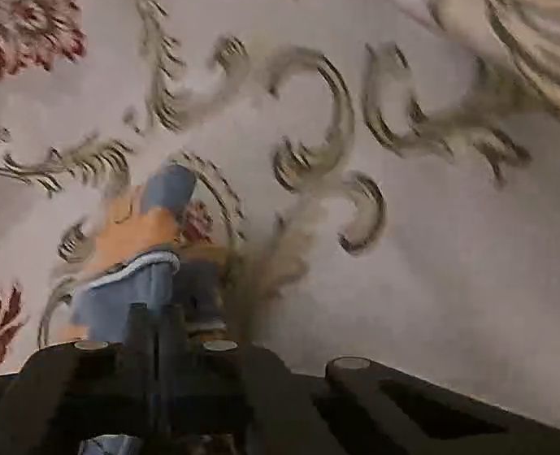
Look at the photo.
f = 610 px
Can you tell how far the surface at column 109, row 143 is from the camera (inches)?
Approx. 13.2 in.
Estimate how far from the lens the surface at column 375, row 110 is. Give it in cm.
Approx. 19.9 cm.
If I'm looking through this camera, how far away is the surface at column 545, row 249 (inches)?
Approx. 5.6 in.
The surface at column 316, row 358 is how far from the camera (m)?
Approx. 0.172 m.
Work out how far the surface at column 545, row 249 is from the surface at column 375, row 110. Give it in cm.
Approx. 8.0 cm.
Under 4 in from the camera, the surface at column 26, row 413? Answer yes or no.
Yes.
